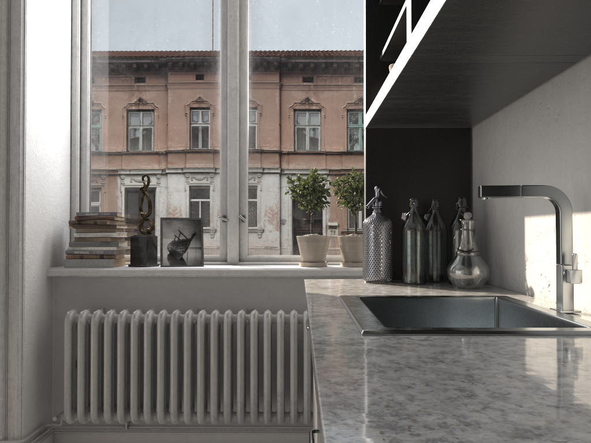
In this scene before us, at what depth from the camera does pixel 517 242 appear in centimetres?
155

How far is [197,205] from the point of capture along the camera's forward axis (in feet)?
9.36

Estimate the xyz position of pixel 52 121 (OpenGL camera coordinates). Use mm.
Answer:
(-1239, 532, -2606)

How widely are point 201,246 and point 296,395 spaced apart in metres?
0.91

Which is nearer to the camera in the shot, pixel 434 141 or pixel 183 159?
pixel 434 141

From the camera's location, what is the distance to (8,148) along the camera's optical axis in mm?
2342

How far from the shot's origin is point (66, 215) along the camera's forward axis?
2.77m

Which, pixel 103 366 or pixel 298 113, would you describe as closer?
pixel 103 366

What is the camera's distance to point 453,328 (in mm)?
924

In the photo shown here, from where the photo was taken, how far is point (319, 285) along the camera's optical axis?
177cm

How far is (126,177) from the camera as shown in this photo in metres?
2.86

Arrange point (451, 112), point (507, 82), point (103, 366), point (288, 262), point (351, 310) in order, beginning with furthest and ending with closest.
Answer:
point (288, 262), point (103, 366), point (451, 112), point (507, 82), point (351, 310)

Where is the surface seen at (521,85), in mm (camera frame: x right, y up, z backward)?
(613, 381, -1389)

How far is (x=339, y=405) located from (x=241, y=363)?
6.46 ft

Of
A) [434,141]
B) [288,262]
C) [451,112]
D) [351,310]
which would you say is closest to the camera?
[351,310]

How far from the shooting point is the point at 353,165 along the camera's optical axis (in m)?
2.85

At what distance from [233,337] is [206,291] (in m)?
0.27

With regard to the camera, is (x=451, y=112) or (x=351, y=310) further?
(x=451, y=112)

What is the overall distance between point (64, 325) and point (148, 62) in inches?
58.2

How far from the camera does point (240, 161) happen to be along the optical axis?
112 inches

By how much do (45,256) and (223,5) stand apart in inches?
64.8

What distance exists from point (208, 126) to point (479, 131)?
1537 millimetres

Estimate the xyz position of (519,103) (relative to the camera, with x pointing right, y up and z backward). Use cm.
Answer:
(67, 37, -154)
